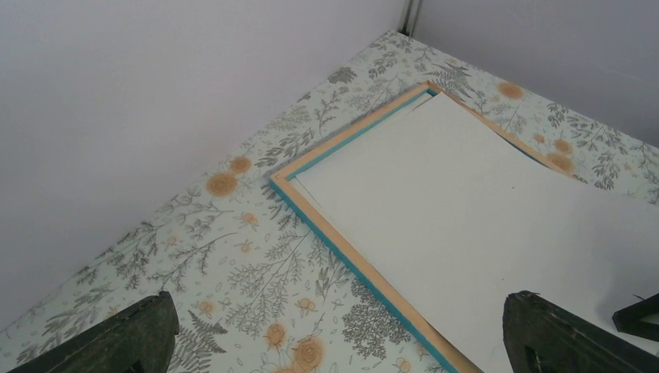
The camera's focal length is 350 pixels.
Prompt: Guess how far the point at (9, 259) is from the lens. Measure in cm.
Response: Roughly 31.5 centimeters.

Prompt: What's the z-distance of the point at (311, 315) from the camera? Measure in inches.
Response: Maybe 14.9 inches.

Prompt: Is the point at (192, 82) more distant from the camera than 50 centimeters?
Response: no

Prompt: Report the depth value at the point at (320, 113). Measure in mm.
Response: I'd say 567 millimeters.

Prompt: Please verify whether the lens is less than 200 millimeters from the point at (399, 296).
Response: no

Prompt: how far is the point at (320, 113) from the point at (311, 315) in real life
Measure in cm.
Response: approx 31.9 centimeters

